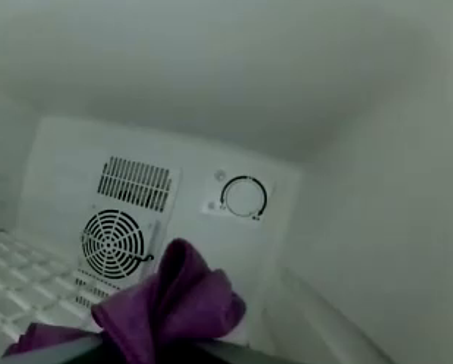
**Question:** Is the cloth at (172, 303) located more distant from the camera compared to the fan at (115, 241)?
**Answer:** Nope.

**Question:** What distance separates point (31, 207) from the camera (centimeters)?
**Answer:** Approx. 22.5 cm.

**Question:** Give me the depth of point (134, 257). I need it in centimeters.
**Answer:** Approx. 20.8 cm.

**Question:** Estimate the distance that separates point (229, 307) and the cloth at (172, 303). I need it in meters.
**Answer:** Approx. 0.029 m.

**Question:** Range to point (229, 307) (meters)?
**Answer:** Approx. 0.098 m.

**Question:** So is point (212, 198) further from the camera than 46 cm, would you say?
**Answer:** Nope.

